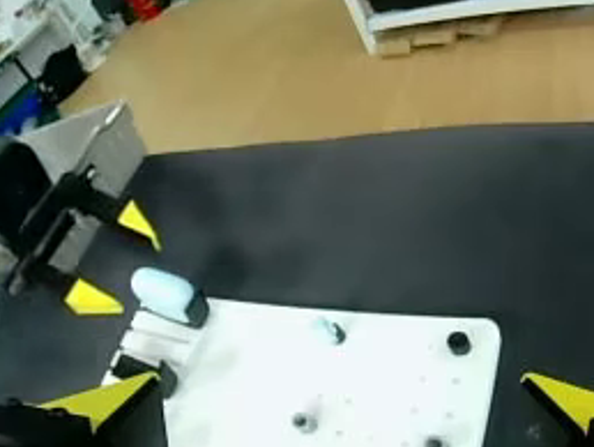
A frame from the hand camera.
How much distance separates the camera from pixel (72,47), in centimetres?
Approx. 394.9 centimetres.

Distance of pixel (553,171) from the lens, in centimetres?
Approx. 31.4 centimetres.

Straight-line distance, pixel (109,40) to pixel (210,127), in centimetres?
Approx. 306.6 centimetres.

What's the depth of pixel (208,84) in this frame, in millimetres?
Approx. 2619 millimetres.

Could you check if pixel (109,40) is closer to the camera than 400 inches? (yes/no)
Yes.

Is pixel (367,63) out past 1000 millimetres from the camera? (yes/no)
Yes.

